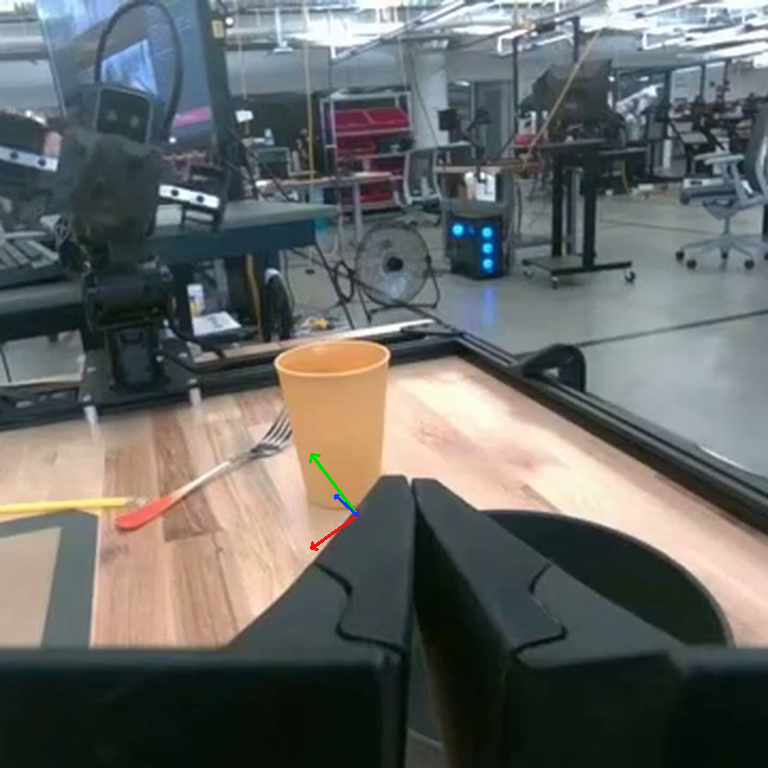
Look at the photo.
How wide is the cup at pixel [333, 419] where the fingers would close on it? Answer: 2.6 inches
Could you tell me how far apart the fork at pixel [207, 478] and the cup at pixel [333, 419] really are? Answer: 5.9 inches
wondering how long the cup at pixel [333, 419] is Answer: 5.0 inches
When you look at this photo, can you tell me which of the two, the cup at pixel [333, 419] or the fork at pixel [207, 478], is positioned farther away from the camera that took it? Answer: the fork
